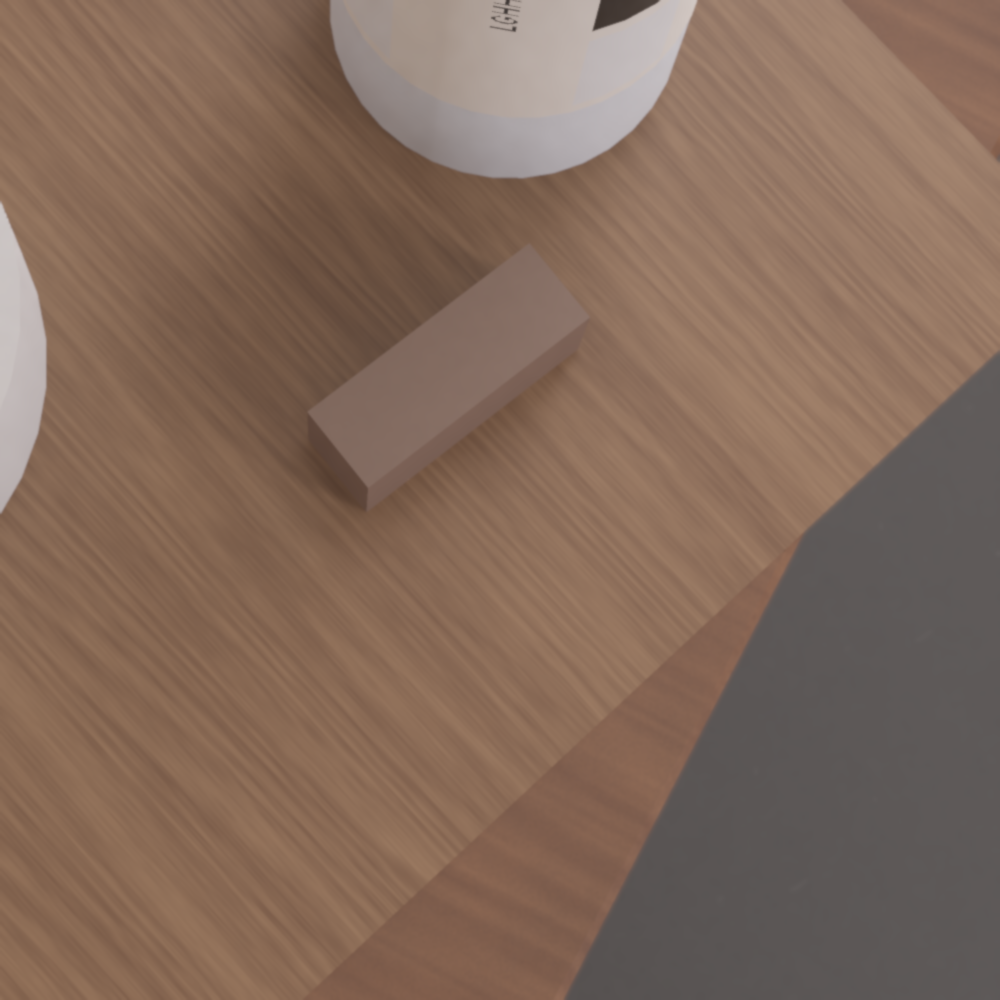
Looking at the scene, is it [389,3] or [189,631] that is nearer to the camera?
[389,3]

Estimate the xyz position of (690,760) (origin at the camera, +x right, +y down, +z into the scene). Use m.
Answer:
(0.105, 0.143, 1.495)

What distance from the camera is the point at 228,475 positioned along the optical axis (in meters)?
0.563

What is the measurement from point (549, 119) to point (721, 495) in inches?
3.44

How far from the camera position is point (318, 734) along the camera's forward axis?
55.4 centimetres

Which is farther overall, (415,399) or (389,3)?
(415,399)

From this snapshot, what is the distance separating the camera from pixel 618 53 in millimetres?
514

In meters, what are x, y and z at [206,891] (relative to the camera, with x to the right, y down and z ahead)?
(-0.059, 0.079, 0.547)

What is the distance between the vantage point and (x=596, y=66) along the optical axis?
20.34 inches

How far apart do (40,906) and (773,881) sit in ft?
3.217

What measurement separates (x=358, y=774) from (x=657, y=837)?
37.37 inches

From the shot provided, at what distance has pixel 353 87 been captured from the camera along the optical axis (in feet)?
1.897

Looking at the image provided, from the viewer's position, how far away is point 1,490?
548mm

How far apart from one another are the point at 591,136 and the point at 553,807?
139 mm

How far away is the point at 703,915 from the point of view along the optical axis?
4.855ft

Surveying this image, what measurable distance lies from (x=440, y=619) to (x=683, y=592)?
2.00 inches

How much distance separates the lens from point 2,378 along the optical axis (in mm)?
515

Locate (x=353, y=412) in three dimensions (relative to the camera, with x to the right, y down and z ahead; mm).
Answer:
(-29, -17, 539)

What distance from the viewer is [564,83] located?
1.710 feet

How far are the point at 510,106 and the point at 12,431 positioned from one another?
4.59 inches
